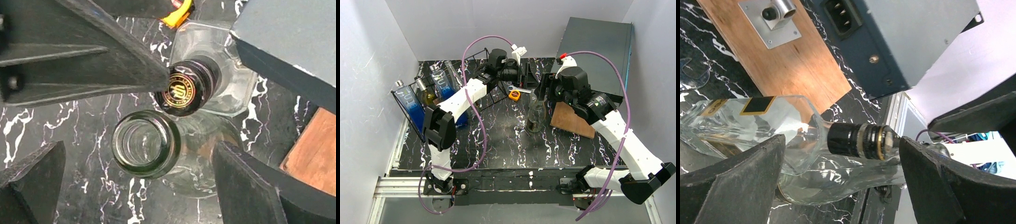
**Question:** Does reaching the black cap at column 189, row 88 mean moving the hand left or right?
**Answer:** right

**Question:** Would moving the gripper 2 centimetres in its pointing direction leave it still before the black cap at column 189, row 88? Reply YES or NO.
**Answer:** YES

